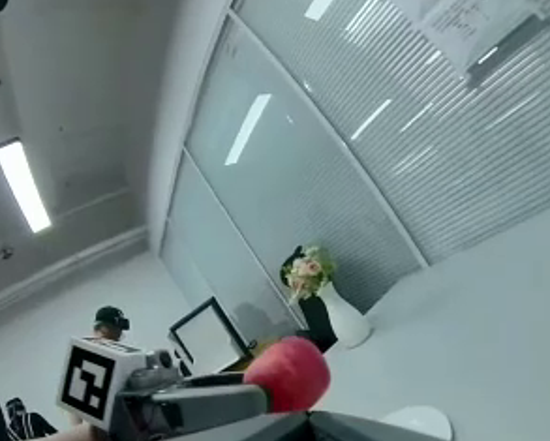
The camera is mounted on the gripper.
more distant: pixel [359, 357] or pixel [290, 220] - pixel [290, 220]
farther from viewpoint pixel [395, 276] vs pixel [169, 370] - pixel [395, 276]
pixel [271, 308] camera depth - 229.3 centimetres
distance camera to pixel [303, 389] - 21.6 centimetres
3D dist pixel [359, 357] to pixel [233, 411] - 58.1 centimetres
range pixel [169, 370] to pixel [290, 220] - 149.6 centimetres
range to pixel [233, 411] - 18.5 centimetres
